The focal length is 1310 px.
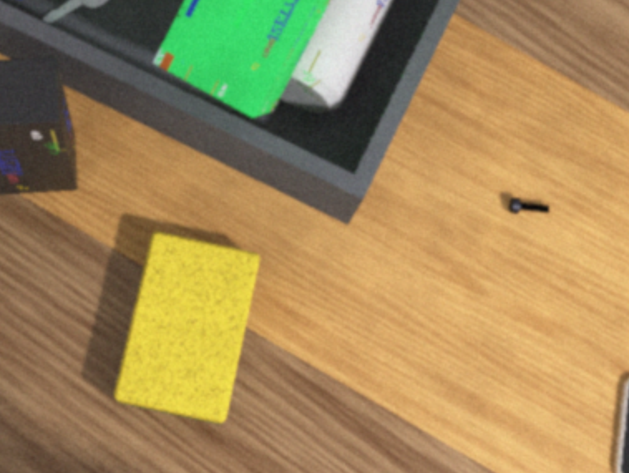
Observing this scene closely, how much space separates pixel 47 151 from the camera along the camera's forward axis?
0.79 metres

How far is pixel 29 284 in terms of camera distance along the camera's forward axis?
2.857 ft

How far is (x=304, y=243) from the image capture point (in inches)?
35.28

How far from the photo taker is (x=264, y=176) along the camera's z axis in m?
0.88

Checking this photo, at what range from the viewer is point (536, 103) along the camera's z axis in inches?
36.84

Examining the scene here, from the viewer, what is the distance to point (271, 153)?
0.83m

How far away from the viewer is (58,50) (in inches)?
32.69

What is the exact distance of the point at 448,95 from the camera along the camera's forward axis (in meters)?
0.93
